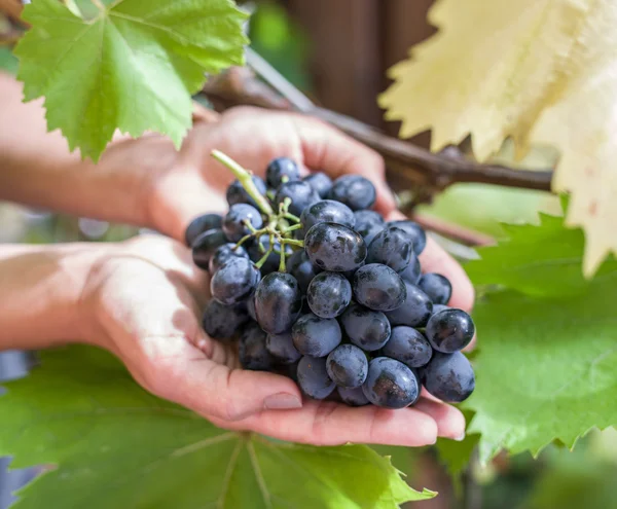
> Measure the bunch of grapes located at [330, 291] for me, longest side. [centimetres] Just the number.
15.4
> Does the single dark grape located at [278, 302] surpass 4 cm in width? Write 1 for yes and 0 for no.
0
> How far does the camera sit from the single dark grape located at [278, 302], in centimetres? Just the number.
36.6
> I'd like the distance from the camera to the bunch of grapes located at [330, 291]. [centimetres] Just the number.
36.0
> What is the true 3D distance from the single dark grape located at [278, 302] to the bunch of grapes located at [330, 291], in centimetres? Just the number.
2.4
